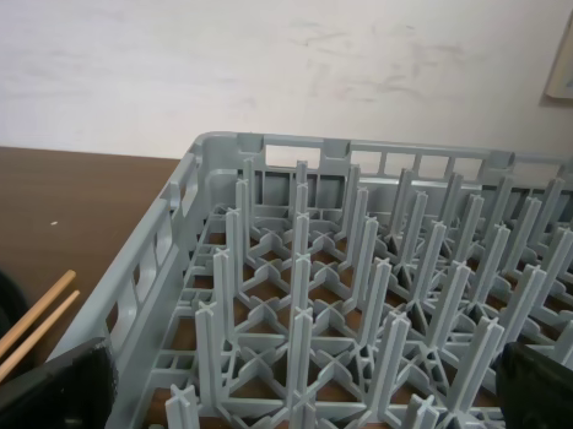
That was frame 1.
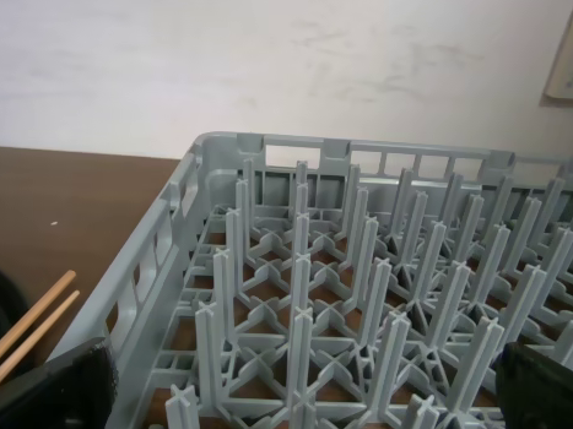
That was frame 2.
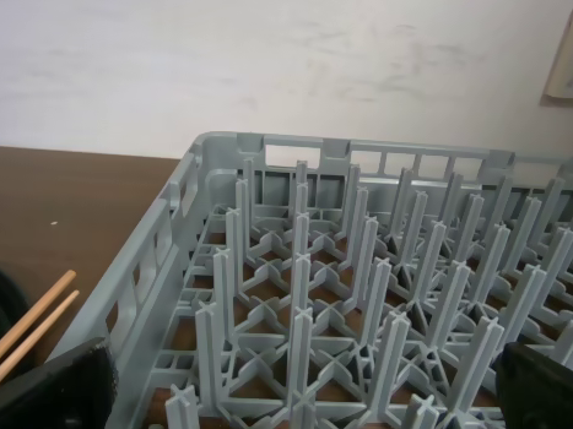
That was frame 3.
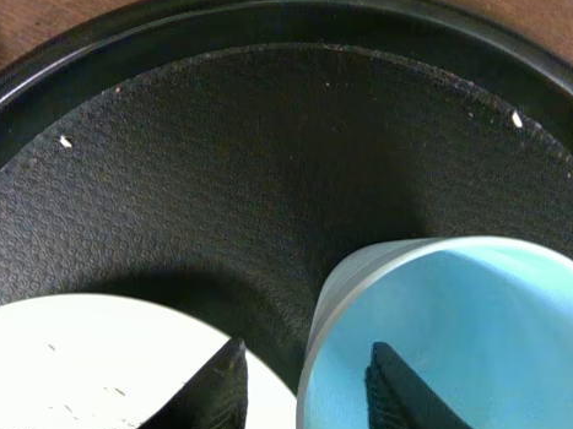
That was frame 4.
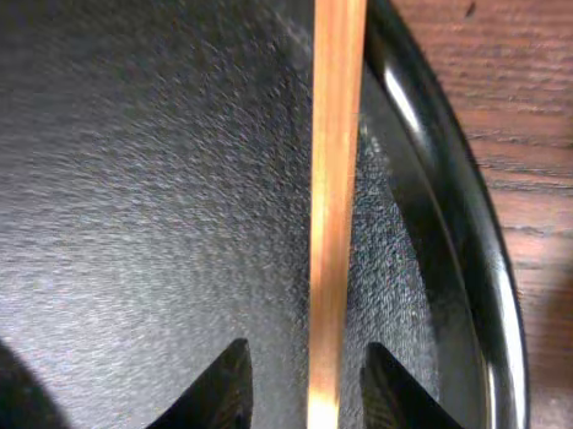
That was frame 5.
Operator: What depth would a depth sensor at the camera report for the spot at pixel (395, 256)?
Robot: ~9.7 cm
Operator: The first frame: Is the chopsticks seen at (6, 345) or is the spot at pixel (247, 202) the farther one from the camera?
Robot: the spot at pixel (247, 202)
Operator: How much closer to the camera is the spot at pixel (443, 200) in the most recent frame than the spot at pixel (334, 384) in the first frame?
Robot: 19.9 cm
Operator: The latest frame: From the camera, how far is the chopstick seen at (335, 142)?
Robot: ~7.4 cm
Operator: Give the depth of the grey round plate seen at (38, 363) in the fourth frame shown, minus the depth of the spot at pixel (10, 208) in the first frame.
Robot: -32.0 cm
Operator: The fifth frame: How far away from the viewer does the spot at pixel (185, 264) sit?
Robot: ~11.1 cm
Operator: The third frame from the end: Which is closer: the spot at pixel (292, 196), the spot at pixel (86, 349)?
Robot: the spot at pixel (86, 349)
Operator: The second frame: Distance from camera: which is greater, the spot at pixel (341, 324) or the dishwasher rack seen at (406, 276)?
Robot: the dishwasher rack seen at (406, 276)
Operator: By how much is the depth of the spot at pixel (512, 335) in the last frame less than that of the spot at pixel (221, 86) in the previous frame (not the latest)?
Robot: 8.4 cm
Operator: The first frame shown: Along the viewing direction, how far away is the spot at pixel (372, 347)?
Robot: ~29.6 cm
